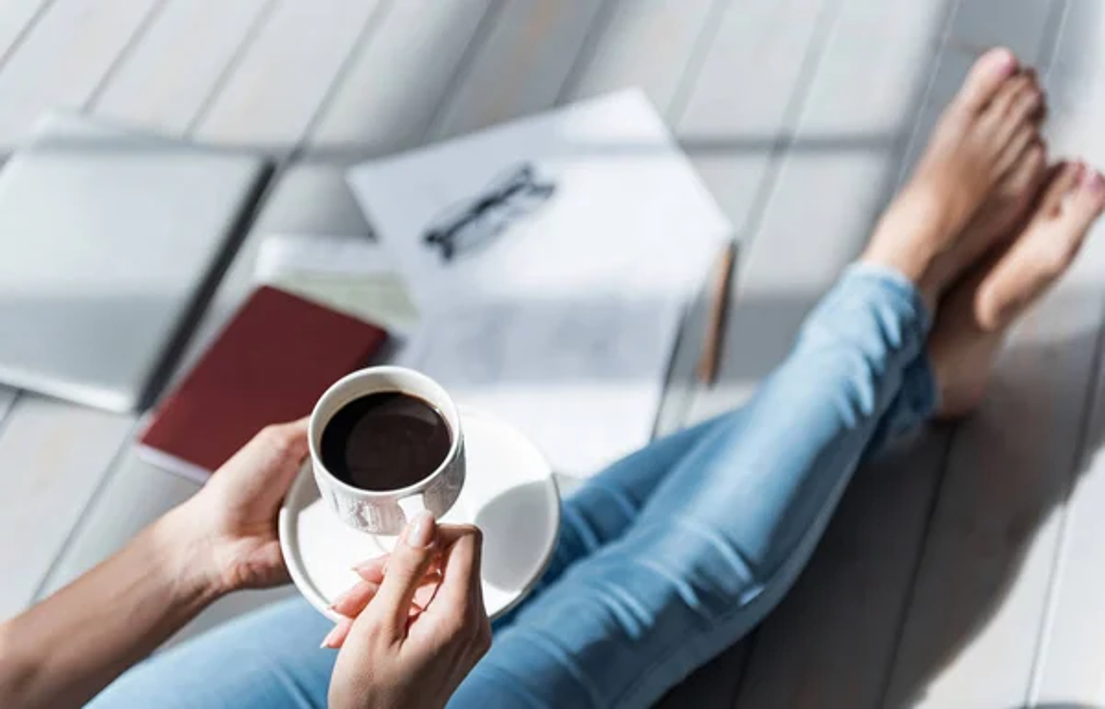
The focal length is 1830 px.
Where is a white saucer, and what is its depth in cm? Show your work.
Location: (483, 503)
Edges: (284, 555), (557, 496)
Apparent span = √((557 − 284)² + (555 − 496)²) = 279 px
Actual span ≈ 15.5 cm
Depth = focal length × actual span ÷ apparent span = 1830 × 15.5 ÷ 279 = 101.7 cm
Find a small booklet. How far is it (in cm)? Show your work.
Location: (255, 380)
Edges: (146, 459), (347, 315)
Apparent span = √((347 − 146)² + (459 − 315)²) = 247 px
Actual span ≈ 17.0 cm
Depth = focal length × actual span ÷ apparent span = 1830 × 17.0 ÷ 247 = 126.0 cm
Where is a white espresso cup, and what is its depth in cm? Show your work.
Location: (387, 499)
Edges: (378, 367), (396, 533)
Apparent span = √((396 − 378)² + (533 − 367)²) = 167 px
Actual span ≈ 8.6 cm
Depth = focal length × actual span ÷ apparent span = 1830 × 8.6 ÷ 167 = 94.2 cm
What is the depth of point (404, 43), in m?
1.477
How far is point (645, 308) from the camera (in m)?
1.314
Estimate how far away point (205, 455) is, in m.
1.228
